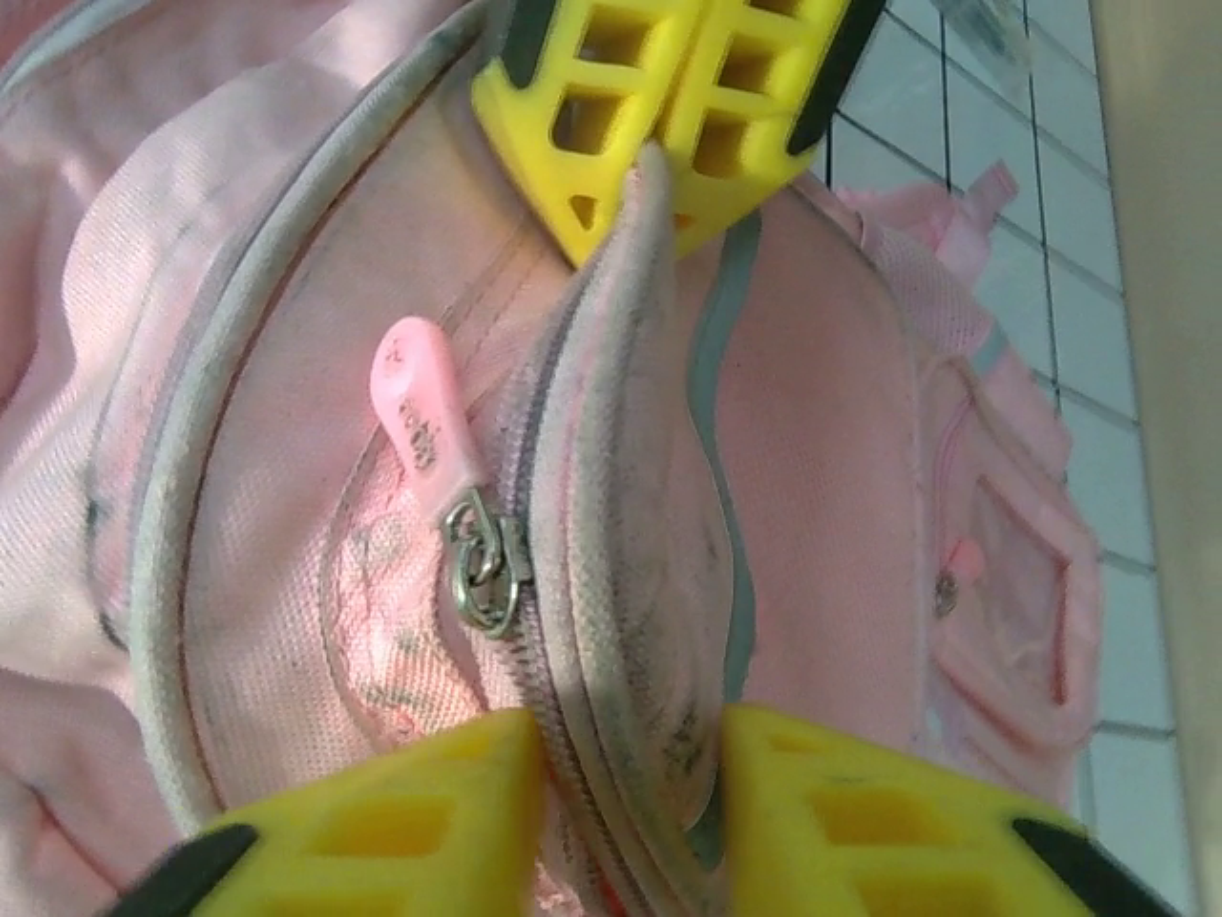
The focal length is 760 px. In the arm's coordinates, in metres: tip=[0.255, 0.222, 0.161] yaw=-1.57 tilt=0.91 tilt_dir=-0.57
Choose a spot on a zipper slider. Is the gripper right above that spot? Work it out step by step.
Zipper slider: pixel (487, 554)
Where the gripper would land: (627, 745)
Offset right in the image ≈ -0.019 m
Offset up in the image ≈ 0.022 m
Image right, in the arm's axes = (cos(yaw), sin(yaw)) = (cos(-1.57), sin(-1.57)) = (0.001, -1.000)
Image up, in the arm's axes = (-sin(yaw), cos(yaw)) = (1.000, 0.001)
Move = offset right × image right + offset up × image up = -0.019 × (0.001, -1.000) + 0.022 × (1.000, 0.001) = (0.022, 0.019) m
Target = tip + move = (0.255, 0.222) + (0.022, 0.019) = (0.277, 0.241) m
Length of the move = √(0.022² + 0.019²) = 0.029 m
Lined up (within 0.02 m)? 0.029 ≥ 0.02, so no
